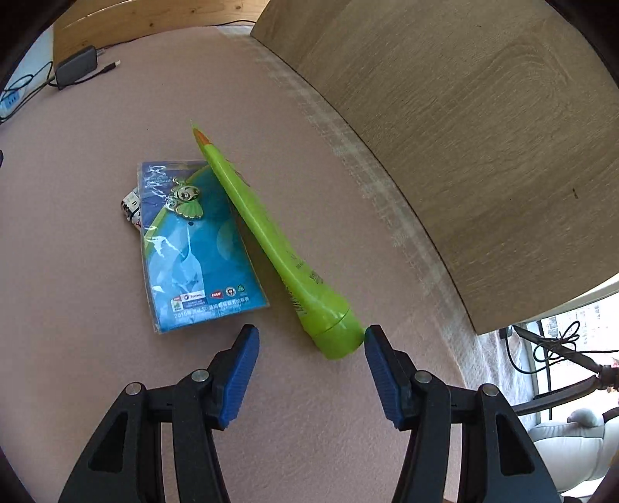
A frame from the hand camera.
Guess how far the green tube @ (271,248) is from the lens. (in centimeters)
10.1 centimeters.
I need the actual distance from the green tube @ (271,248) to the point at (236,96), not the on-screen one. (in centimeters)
17.6 centimeters.
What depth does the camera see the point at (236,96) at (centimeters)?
17.4 centimeters.
